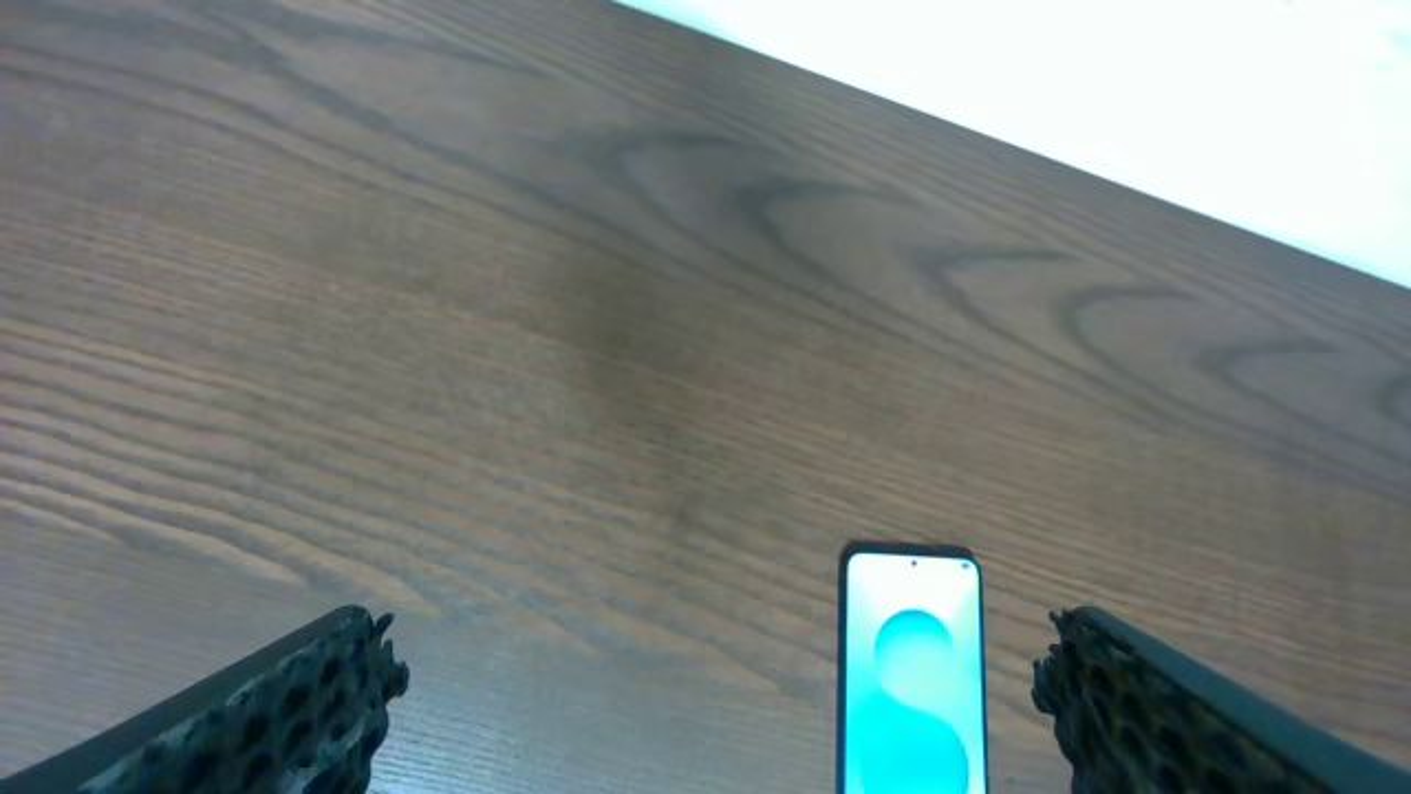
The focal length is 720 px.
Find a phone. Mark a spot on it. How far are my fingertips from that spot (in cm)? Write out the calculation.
Where the fingertips would meet: pixel (702, 651), depth: about 9.5 cm
Phone: pixel (913, 737), depth: about 34.5 cm
Forward = object depth - fingertip depth = 34.5 - 9.5 = 25.0 cm
Right of the fingertips: about 10.0 cm
Down from the fingertips: about 13.1 cm
Distance = sqrt(forward^2 + right^2 + down^2) = sqrt(25.0^2 + 10.0^2 + 13.1^2) = 29.9 cm
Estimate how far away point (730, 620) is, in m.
0.346
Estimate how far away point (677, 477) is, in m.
0.359
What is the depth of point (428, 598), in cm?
32.1
